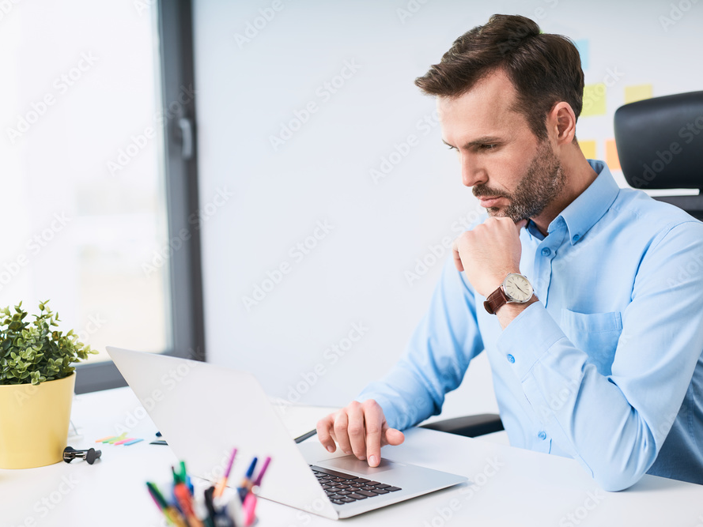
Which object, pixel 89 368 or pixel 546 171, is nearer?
pixel 546 171

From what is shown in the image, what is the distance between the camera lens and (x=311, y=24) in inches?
96.3

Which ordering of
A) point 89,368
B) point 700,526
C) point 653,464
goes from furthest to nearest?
point 89,368
point 653,464
point 700,526

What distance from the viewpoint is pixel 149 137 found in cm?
250

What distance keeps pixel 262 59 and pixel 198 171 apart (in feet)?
1.63

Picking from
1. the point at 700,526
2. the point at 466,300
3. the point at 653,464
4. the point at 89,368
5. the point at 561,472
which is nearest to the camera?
the point at 700,526

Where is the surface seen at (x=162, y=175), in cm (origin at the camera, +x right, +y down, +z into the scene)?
(-71, -33, 257)

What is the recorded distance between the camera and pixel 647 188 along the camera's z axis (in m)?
1.30

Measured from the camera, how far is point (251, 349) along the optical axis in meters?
2.67

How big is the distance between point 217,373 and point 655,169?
0.93 metres

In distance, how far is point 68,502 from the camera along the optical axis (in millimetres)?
867

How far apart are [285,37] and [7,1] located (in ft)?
2.96

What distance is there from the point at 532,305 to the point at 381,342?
4.68 ft

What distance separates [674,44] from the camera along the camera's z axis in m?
1.77

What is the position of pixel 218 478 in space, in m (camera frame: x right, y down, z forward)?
(-0.17, 0.28, 0.90)

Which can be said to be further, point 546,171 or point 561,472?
point 546,171

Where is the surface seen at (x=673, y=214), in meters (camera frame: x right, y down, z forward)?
(0.54, -0.08, 1.14)

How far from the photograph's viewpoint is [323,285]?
2523 millimetres

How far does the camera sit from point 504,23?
1.27 metres

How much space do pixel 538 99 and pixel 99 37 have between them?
1705mm

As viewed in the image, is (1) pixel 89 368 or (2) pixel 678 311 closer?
(2) pixel 678 311

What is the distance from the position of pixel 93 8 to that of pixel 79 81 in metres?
0.26

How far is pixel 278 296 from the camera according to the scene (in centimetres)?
261
